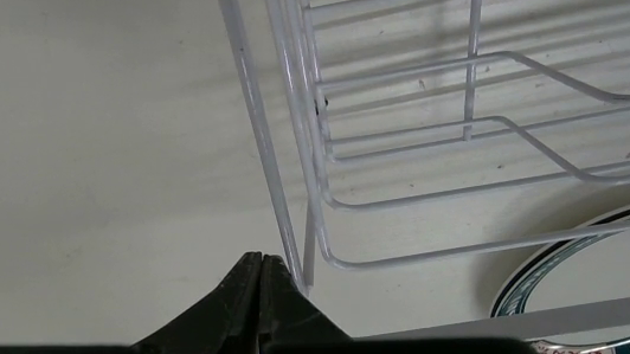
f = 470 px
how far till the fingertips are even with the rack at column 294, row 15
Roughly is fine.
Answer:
Approx. 10 cm
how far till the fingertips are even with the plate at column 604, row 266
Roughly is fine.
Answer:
Approx. 7 cm
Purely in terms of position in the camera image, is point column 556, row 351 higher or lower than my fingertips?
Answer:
Lower
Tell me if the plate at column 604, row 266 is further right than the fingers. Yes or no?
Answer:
Yes
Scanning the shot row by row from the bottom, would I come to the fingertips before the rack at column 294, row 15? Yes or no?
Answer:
Yes
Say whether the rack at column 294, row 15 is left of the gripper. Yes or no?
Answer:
No
